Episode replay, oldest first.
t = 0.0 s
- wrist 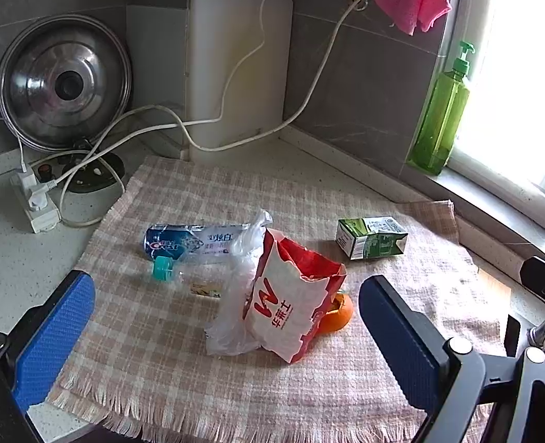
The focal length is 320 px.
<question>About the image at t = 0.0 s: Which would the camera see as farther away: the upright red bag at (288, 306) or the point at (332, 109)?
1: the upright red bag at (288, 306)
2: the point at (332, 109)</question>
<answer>2: the point at (332, 109)</answer>
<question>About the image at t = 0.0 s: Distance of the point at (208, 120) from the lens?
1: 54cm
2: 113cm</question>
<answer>1: 54cm</answer>
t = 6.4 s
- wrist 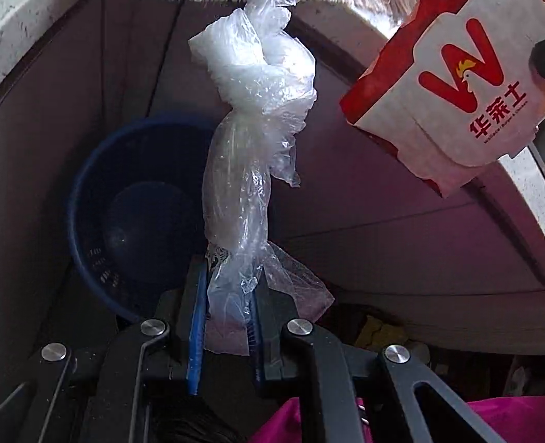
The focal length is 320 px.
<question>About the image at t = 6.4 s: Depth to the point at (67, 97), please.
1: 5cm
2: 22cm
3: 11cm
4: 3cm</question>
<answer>2: 22cm</answer>
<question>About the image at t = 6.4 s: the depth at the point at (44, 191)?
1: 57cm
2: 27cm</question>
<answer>2: 27cm</answer>
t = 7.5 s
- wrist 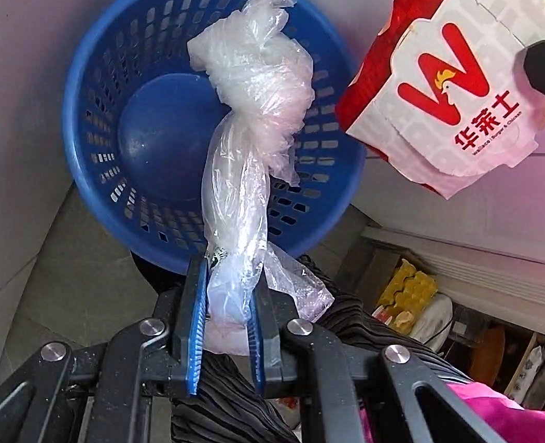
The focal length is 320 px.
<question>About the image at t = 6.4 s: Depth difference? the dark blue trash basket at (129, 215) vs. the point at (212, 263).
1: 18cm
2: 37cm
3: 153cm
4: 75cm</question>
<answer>2: 37cm</answer>
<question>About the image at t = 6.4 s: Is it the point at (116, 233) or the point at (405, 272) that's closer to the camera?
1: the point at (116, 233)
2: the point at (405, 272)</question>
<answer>1: the point at (116, 233)</answer>
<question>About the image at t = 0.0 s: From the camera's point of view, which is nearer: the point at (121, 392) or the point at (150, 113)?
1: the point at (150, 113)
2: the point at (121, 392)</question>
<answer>2: the point at (121, 392)</answer>
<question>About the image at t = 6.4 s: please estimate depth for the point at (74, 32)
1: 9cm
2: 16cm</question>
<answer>2: 16cm</answer>
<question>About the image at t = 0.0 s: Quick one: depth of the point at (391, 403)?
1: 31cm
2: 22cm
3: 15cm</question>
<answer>1: 31cm</answer>
